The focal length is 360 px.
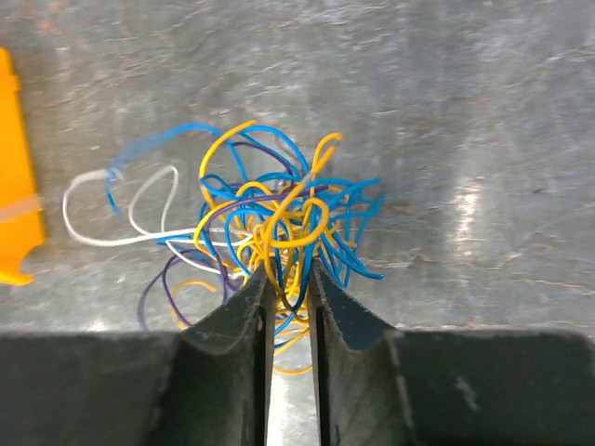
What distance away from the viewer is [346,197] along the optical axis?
0.651 feet

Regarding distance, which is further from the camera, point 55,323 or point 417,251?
point 55,323

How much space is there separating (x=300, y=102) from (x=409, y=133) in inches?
2.37

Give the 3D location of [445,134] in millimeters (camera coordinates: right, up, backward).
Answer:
(73, 44, -177)

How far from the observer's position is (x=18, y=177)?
26.3 centimetres

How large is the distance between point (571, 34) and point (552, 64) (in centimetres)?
1.2

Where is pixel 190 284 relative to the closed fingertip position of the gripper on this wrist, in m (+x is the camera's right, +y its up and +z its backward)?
(-0.070, -0.024, -0.099)

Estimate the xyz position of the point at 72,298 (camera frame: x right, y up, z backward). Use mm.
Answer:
(-181, -61, -292)

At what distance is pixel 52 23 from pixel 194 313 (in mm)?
221

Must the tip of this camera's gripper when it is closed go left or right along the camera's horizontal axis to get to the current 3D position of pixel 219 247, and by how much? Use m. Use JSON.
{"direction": "left", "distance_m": 0.044}

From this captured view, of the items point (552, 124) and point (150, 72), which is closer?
point (552, 124)

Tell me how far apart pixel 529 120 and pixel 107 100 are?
24.9 centimetres

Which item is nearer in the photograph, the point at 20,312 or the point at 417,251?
the point at 417,251

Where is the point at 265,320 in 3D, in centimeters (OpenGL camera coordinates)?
(-0.9, -2.8, -10.4)

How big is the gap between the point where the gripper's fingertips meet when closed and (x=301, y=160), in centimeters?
7.5

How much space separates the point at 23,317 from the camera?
1.048 ft

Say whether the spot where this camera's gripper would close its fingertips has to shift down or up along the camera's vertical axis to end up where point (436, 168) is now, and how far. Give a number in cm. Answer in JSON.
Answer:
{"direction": "up", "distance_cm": 4.6}

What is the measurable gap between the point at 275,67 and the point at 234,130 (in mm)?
42

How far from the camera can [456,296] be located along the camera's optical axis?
0.622 ft

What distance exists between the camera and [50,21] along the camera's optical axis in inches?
9.68

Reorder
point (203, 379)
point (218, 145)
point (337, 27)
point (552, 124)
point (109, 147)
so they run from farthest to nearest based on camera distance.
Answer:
point (109, 147)
point (218, 145)
point (337, 27)
point (552, 124)
point (203, 379)

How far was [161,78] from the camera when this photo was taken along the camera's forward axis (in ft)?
0.738

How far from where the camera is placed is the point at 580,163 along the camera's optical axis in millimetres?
160

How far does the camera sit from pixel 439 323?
0.195 m

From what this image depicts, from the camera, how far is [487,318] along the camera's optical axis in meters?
0.186

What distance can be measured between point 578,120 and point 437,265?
0.090 metres

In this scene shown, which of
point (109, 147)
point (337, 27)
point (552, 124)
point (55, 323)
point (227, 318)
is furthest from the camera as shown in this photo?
point (55, 323)
